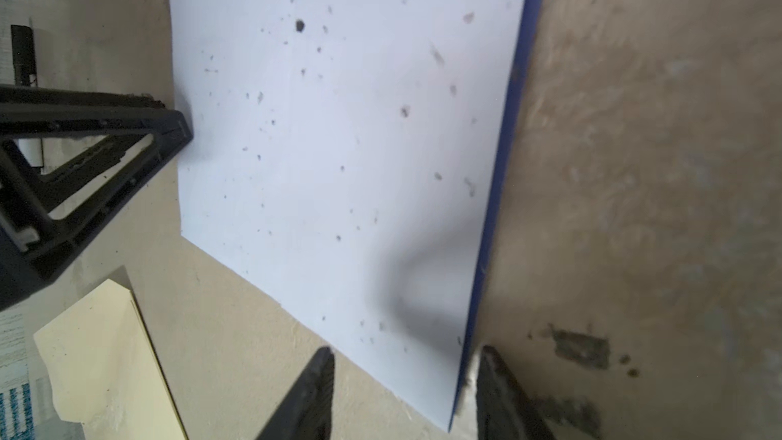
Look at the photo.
### In a straight line, how far is the paper @ <111, 393> from the fingertips? Measure in millimeters. Digits only.
337

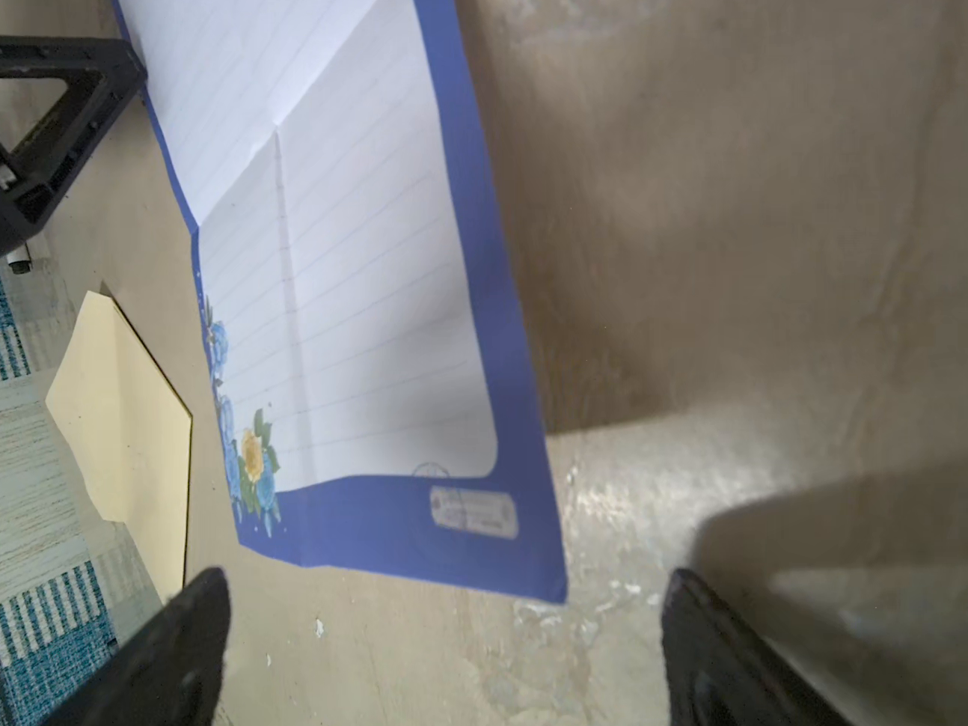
### In a straight line, how far is the paper @ <119, 412> from the fingertips? Measure in millimeters. Digits only.
373

